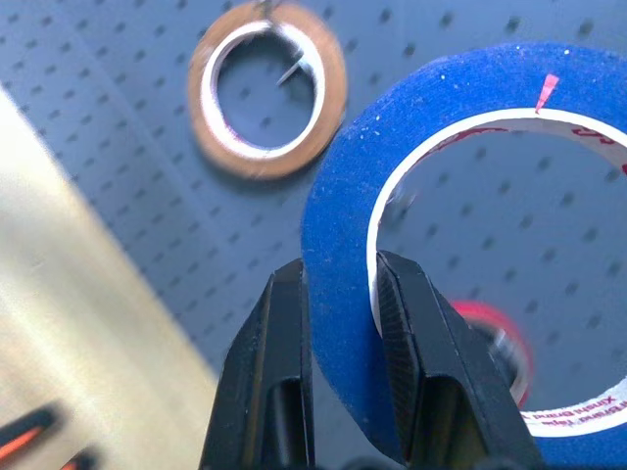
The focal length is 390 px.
Q: Which one's further back, the point at <48, 382> or the tape @ <344, 195>?
A: the point at <48, 382>
Q: Compare the depth of the point at <139, 405> and the point at <377, 135>; which is closer to the camera?
A: the point at <377, 135>
Q: Is it more than 0.15 m from the camera to the point at <76, 362>?
A: yep
Q: Kindly provide the distance between the tape @ <344, 195> and the point at <48, 382>. Answer in metres. Round it.
A: 0.27 m
